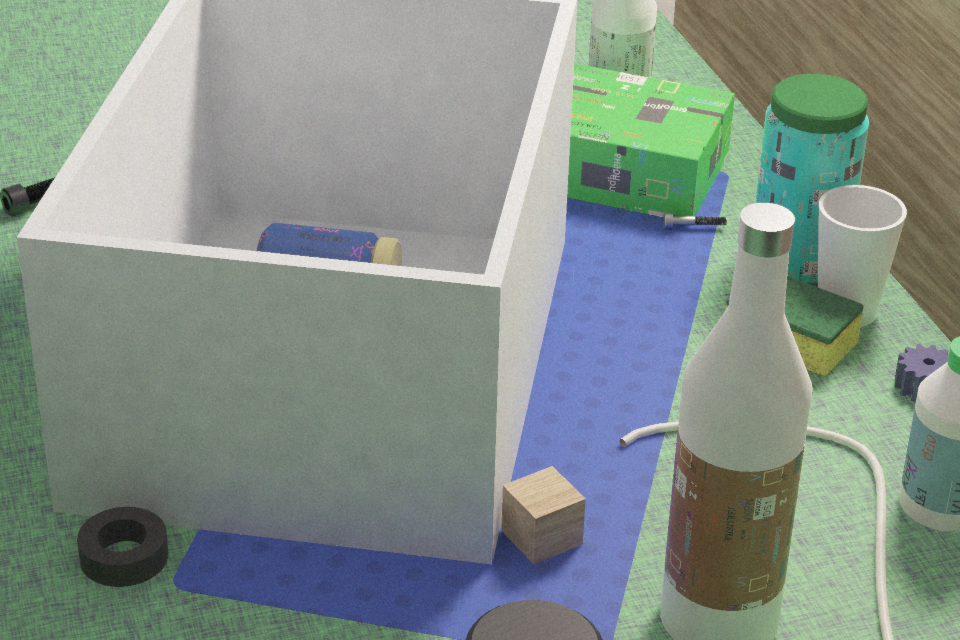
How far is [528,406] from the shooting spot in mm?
1461

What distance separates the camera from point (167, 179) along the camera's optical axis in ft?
4.93

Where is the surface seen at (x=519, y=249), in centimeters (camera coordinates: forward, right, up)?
(128.1, 2.5, 4.5)

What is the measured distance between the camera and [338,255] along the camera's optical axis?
149.6 centimetres

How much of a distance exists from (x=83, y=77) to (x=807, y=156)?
0.71 metres

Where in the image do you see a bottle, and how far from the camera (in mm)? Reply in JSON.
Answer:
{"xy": [739, 452], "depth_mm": 1159}

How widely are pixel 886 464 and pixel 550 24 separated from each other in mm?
416

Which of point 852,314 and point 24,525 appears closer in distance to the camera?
point 24,525

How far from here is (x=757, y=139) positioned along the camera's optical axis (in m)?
1.79

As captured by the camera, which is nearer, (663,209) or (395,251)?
(395,251)

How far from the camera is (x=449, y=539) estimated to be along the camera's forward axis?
4.307ft

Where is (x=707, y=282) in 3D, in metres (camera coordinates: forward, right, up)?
(1.600, 0.182, 0.030)

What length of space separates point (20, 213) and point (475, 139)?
0.39 m

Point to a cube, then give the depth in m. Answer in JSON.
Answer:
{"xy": [543, 514], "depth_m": 1.301}

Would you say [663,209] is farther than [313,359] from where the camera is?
Yes

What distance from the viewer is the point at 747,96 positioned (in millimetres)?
2307

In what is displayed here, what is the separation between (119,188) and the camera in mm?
1386

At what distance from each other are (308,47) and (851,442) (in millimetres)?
518

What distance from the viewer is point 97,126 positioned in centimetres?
134.2
